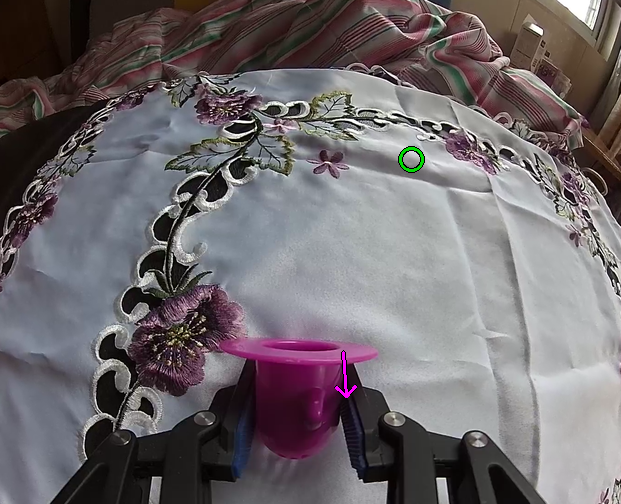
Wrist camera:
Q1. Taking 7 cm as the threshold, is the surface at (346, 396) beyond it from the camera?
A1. yep

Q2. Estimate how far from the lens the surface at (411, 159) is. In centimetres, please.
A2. approx. 21.0 cm

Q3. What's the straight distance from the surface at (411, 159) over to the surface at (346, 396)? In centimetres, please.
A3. approx. 18.7 cm

